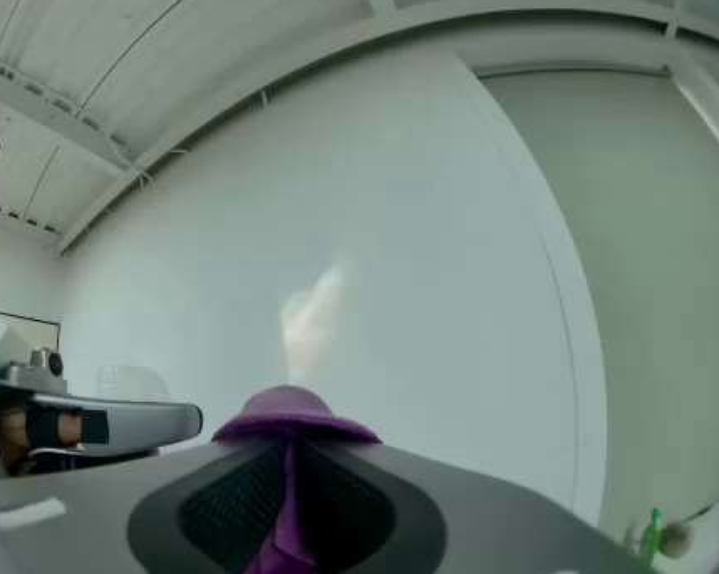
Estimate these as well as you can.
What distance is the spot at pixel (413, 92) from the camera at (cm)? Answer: About 96.0 cm from the camera.
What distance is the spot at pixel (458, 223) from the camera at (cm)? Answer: About 77.1 cm from the camera.
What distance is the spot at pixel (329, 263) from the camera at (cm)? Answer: About 84.4 cm from the camera.
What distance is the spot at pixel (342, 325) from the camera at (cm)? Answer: About 77.4 cm from the camera.
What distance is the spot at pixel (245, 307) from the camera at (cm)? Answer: About 88.8 cm from the camera.
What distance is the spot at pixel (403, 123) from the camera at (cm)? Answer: About 92.7 cm from the camera.
